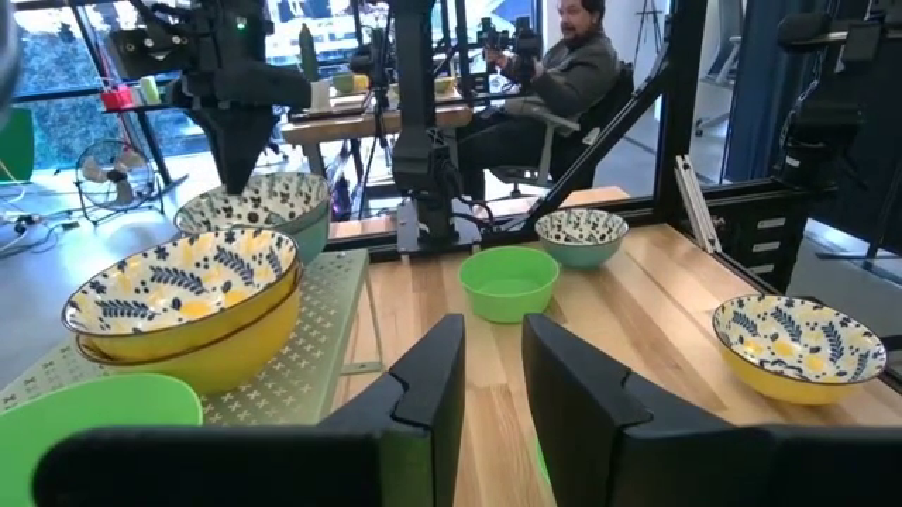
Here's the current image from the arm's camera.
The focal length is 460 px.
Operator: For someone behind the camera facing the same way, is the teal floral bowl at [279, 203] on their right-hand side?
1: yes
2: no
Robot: 2: no
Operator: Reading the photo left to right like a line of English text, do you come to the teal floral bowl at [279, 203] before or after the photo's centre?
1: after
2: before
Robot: 2: before
